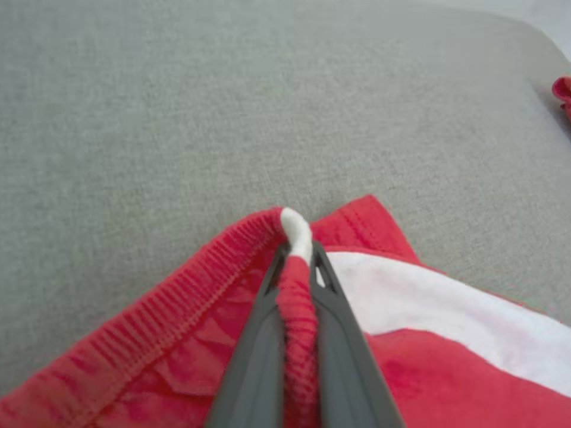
> Point (415,187): less than 3.1 inches from camera? Yes or no?
No.
> Guess how far point (91,405) is from the lens. In inches, please.
3.6
> Need depth of point (101,153) from the camera. In inches, please.
4.9
